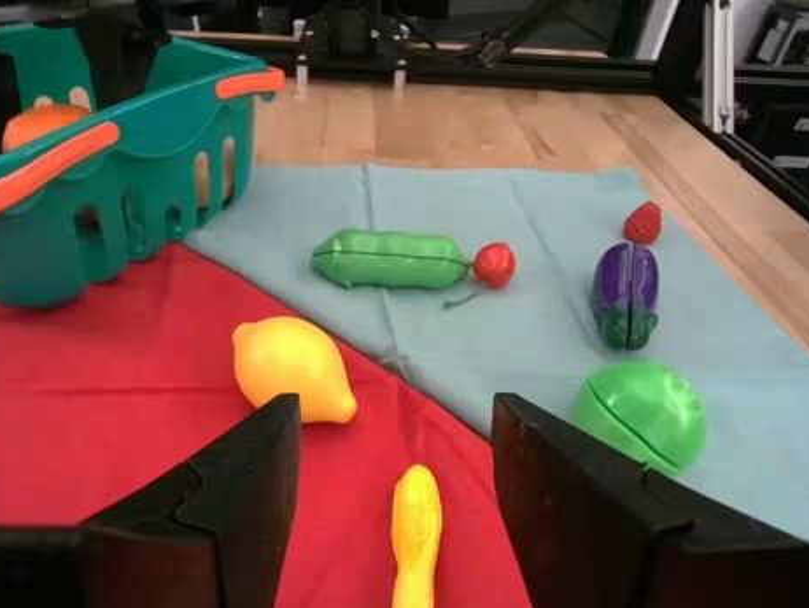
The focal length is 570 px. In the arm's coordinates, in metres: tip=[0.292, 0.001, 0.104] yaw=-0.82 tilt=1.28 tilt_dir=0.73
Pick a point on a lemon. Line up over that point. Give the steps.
Lemon: at (291, 367)
Where the gripper would land: below the picture
Gap right in the picture: about -0.029 m
Gap up in the picture: about 0.098 m
Picture right, in the arm's axes = (cos(yaw), sin(yaw)) = (cos(-0.82), sin(-0.82)) = (0.682, -0.731)
Picture up, in the arm's axes = (-sin(yaw), cos(yaw)) = (0.731, 0.682)
Move = gap right * picture right + gap up * picture up = -0.029 * (0.682, -0.731) + 0.098 * (0.731, 0.682) = (0.052, 0.088) m
Goal = tip + move = (0.292, 0.001) + (0.052, 0.088) = (0.344, 0.089) m
Distance to move = sqrt(0.052^2 + 0.088^2) = 0.102 m
Lined up before moving (within 0.02 m)? 0.102 >= 0.02, so no
